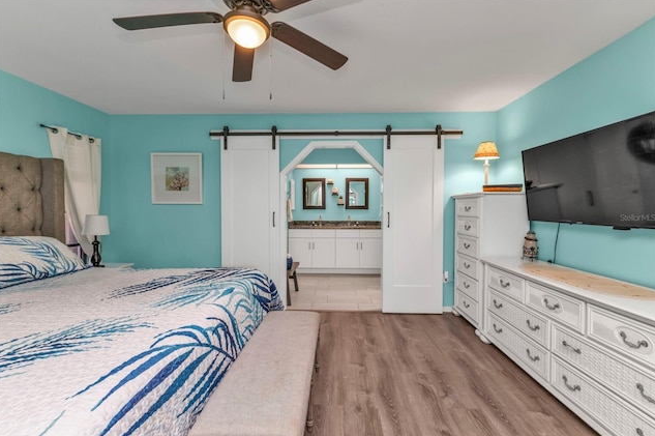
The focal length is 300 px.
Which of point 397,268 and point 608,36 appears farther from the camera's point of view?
point 397,268

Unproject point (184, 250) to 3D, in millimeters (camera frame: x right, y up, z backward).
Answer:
(-1789, -400, -3754)

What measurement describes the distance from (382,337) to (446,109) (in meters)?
2.65

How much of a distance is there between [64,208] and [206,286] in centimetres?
200

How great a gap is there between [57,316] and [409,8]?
2.43 meters

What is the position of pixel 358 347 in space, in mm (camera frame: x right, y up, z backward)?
(282, -1181, -2752)

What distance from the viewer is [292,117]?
3.66 m

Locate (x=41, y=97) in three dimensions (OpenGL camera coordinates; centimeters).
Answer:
(-269, 113, -281)

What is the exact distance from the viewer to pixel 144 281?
2121 mm

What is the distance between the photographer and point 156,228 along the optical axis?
3.75m

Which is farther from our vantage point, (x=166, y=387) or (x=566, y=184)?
(x=566, y=184)

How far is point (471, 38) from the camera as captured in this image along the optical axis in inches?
80.3

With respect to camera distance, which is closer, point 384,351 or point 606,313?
point 606,313

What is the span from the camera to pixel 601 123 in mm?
2141

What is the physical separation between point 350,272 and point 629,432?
14.1 ft

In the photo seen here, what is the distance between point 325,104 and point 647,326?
3.00 m

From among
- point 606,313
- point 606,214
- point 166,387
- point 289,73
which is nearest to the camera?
point 166,387

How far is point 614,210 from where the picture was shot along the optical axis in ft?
6.16

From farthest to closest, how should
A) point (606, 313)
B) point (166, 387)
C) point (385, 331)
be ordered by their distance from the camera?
point (385, 331) > point (606, 313) > point (166, 387)

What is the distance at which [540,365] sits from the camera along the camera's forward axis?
6.89 feet

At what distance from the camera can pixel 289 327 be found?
1958 mm

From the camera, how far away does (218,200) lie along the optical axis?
3.74m

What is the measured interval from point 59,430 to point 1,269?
188 cm
